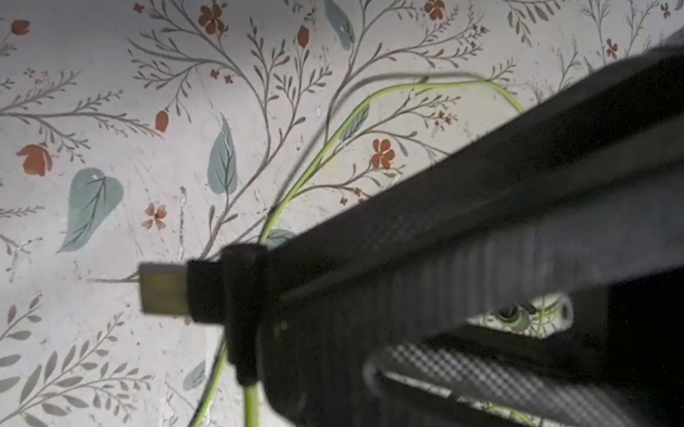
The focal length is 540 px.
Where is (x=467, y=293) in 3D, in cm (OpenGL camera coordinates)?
(1.4, -0.9, -6.6)

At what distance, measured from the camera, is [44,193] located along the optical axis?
0.186 metres

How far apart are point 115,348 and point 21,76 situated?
10.3cm

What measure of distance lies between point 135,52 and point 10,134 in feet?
0.195

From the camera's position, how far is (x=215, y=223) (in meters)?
0.227

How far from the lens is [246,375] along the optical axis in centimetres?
8.1

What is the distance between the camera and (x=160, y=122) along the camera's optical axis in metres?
0.216

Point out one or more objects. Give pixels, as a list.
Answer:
- black angled plug (204,292)

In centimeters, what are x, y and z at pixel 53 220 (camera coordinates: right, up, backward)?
(-10.8, -0.2, -18.7)

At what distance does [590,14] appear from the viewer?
407mm

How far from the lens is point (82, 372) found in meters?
0.188

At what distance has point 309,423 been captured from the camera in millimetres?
75

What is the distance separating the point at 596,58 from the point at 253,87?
0.268m

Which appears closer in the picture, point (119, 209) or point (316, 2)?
point (119, 209)

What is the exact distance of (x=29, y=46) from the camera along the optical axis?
0.617 feet

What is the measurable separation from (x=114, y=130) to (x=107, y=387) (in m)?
0.095

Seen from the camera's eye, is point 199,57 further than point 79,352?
Yes

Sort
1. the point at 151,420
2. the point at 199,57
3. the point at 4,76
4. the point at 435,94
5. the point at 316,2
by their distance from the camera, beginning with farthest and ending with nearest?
the point at 435,94
the point at 316,2
the point at 199,57
the point at 151,420
the point at 4,76
